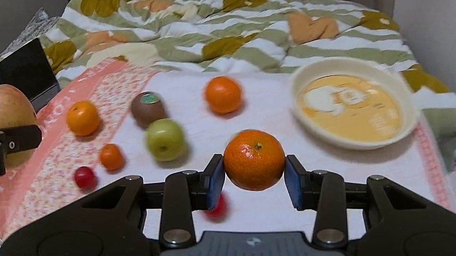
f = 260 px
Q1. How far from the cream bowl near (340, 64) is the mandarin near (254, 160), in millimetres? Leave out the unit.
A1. 354

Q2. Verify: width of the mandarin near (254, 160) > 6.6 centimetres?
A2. No

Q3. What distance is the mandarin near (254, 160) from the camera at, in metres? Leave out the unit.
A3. 0.128

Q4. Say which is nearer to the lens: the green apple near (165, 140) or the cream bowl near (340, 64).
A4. green apple

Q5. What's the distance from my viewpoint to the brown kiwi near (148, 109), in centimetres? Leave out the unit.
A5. 35.0

